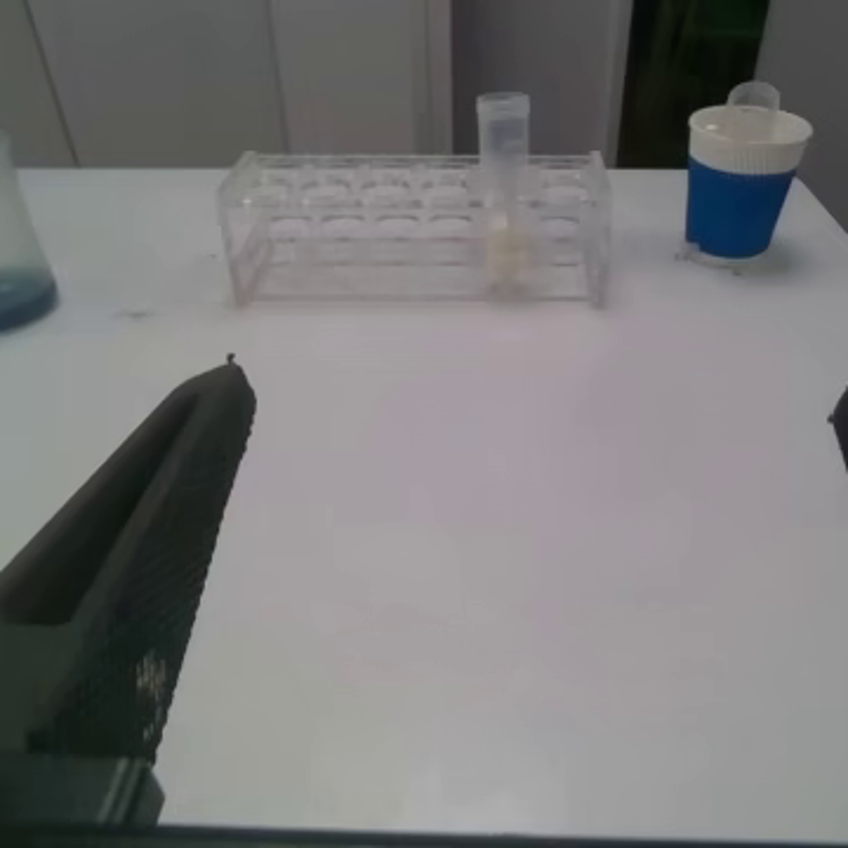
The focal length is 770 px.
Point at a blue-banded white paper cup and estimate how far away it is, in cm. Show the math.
Location: (750, 140)
Endpoints: (689, 154), (786, 190)
Apparent size = sqrt((786 - 689)**2 + (190 - 154)**2) = 103 px
Real size ~ 6.8 cm
Depth = focal length * real size / apparent size = 770 * 6.8 / 103 = 50.8 cm
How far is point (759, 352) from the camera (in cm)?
44.8
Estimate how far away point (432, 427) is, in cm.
39.5
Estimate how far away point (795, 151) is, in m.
0.485
